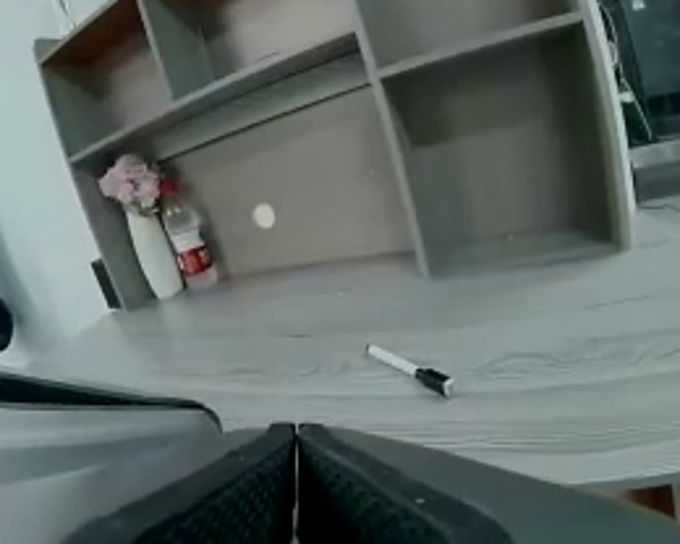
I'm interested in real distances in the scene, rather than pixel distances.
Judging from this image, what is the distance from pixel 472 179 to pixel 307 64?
0.302 m

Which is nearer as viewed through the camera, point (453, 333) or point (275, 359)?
point (453, 333)

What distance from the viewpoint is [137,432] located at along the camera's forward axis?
8.8cm

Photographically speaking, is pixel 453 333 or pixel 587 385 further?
pixel 453 333

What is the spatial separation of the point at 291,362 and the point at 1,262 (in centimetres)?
144.9

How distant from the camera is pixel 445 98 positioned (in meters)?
0.544

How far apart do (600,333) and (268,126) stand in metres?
0.572

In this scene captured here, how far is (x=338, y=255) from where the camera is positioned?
707 mm

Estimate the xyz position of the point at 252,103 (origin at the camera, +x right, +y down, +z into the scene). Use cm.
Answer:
(-14.6, -28.7, 62.2)

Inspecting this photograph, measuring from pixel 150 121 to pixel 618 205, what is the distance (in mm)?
679

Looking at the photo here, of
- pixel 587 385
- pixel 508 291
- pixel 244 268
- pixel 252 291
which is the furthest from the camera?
pixel 244 268

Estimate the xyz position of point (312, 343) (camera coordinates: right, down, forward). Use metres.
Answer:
(-0.030, 0.082, 0.446)

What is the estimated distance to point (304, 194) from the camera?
2.240ft

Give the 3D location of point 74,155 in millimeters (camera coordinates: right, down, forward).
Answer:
(-510, -219, 639)

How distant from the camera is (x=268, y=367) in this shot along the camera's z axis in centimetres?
42.1

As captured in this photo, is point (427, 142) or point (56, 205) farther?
point (56, 205)

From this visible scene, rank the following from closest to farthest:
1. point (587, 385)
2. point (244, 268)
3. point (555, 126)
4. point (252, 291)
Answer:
1. point (587, 385)
2. point (555, 126)
3. point (252, 291)
4. point (244, 268)

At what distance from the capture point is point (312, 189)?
2.210 ft

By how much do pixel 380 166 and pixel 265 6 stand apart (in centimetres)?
33.6

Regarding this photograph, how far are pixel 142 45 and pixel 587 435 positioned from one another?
88.0cm

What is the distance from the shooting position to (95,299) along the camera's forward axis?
103.5 cm

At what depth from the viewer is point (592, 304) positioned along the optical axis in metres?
0.356

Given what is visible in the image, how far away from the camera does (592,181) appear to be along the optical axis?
49.5cm
